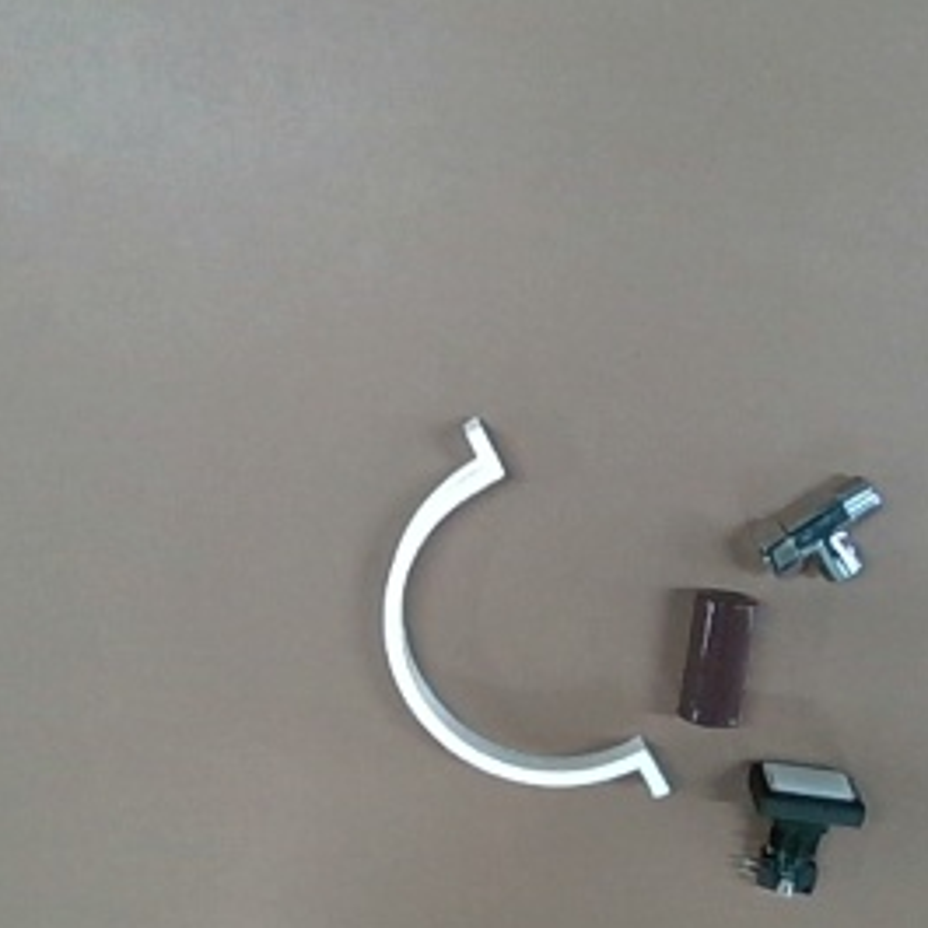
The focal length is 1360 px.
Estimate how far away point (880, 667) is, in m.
0.657
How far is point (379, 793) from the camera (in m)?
0.673
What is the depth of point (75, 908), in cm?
68.8
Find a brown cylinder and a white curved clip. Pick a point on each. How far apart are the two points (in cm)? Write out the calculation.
Brown cylinder: at (719, 635), depth ≈ 63.2 cm
White curved clip: at (611, 761), depth ≈ 64.7 cm
Offset in the image plane ≈ 7.8 cm
Depth offset = 64.7 − 63.2 = 1.5 cm
Straight-line distance = √(offset in the image plane² + depth offset²) = √(7.8² + 1.5²) = 7.9 cm
